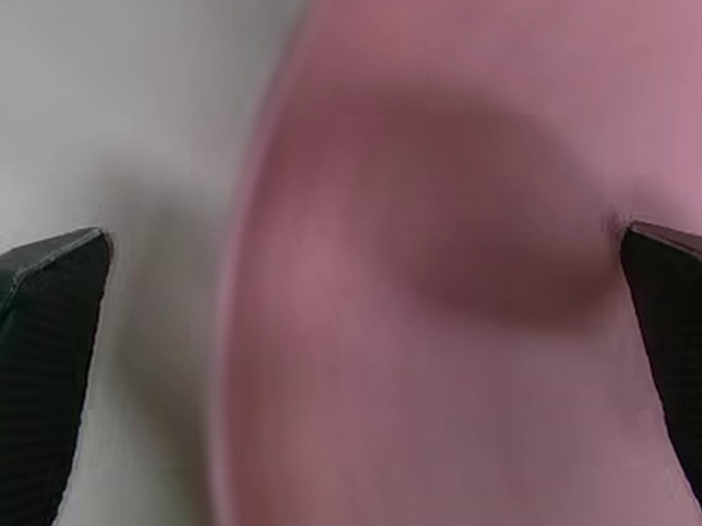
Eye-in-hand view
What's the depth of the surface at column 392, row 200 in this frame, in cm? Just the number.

10.1

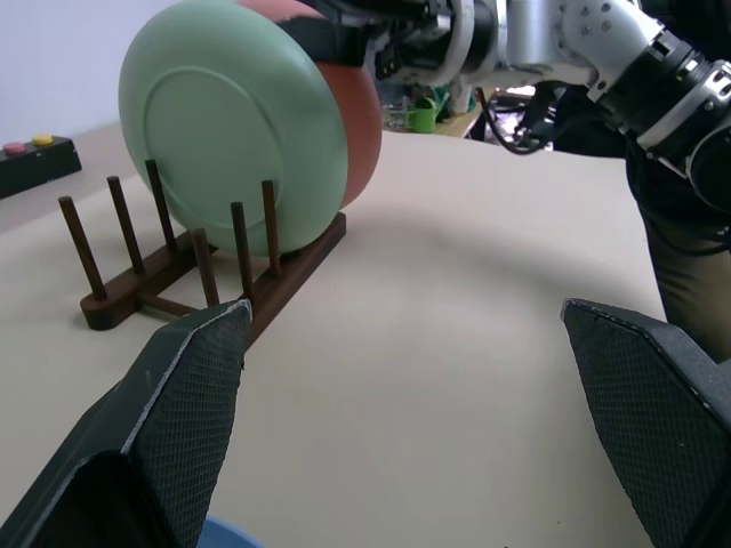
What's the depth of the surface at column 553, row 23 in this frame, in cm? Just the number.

30.1

